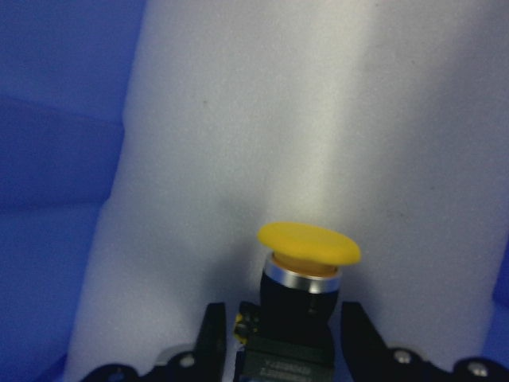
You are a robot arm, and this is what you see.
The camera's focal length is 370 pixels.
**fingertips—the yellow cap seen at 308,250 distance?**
Estimated at 42 millimeters.

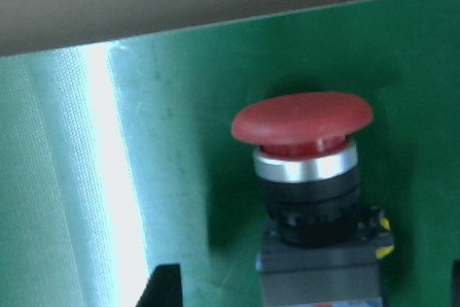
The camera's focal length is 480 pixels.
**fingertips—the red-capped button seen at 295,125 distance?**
Estimated at 59 millimeters.

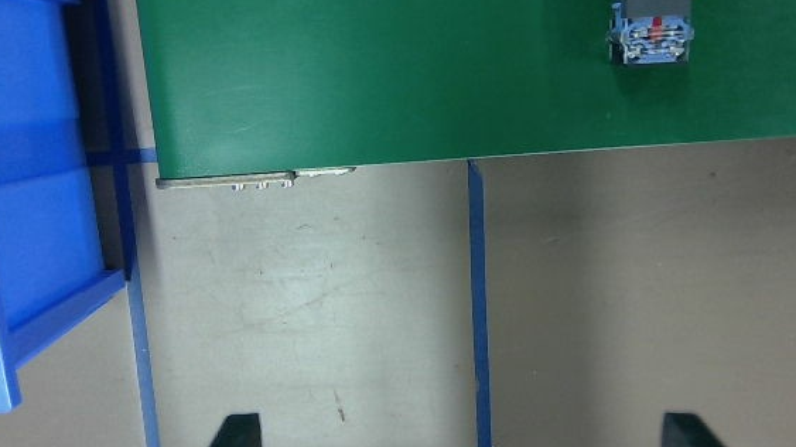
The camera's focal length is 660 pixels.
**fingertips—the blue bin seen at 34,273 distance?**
Estimated at 307 millimeters.

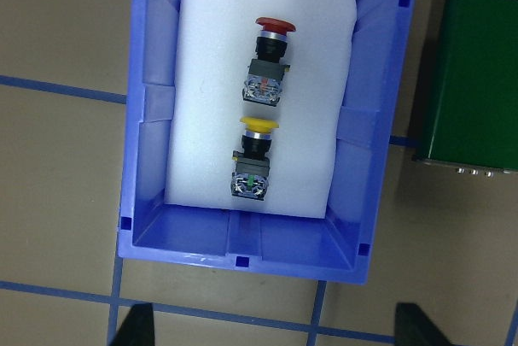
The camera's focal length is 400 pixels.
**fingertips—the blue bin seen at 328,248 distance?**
Estimated at 215 millimeters.

